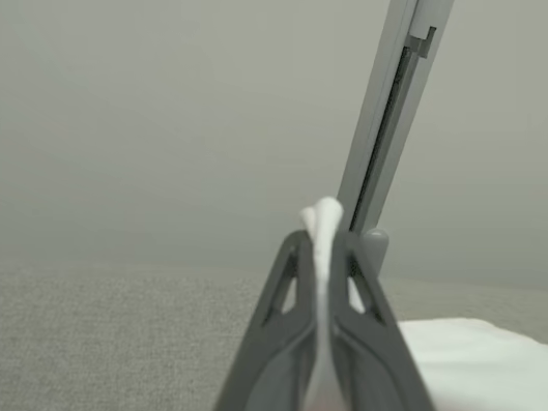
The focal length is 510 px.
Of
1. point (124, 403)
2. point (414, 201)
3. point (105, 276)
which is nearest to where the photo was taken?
point (124, 403)

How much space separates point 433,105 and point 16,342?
0.513 metres

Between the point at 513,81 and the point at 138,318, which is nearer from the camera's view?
the point at 138,318

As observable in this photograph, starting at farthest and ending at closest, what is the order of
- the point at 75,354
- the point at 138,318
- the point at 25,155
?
the point at 25,155 > the point at 138,318 > the point at 75,354

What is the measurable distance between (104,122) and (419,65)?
362mm

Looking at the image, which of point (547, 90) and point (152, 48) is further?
point (547, 90)

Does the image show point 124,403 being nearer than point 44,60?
Yes

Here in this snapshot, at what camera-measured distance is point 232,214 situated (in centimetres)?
65.3

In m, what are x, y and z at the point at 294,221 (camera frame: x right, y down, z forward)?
(0.028, 0.021, 0.660)

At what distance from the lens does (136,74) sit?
55.9cm

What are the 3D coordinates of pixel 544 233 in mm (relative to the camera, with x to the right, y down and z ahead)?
(401, 42, 711)

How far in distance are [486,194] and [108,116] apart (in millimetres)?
487

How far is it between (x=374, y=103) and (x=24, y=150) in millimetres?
398

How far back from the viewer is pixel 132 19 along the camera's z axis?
1.747 feet

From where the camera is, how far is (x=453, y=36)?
1.854ft

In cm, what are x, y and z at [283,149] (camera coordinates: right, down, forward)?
(1.3, -6.7, 61.6)

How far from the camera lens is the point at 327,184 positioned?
64.2cm

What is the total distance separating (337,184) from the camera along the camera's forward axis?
0.643m

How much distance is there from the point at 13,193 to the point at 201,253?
22.4cm

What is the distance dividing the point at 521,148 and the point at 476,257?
175mm

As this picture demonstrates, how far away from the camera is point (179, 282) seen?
0.308 metres

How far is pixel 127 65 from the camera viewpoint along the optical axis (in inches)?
21.83

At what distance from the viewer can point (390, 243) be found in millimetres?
698
